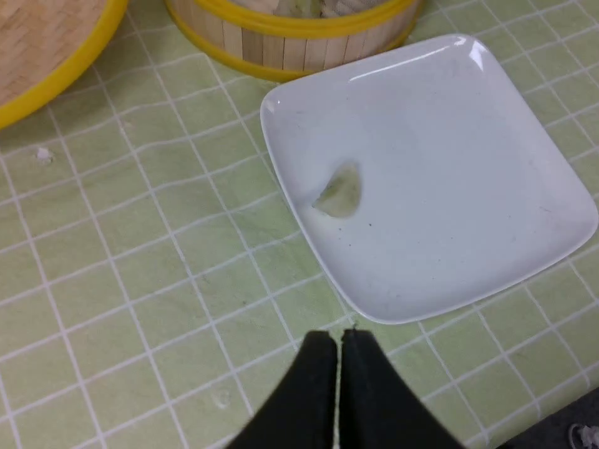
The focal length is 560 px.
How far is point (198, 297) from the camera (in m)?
0.426
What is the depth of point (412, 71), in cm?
52.6
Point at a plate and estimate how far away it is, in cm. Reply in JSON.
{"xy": [426, 188], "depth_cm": 48.2}
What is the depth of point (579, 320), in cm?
45.4
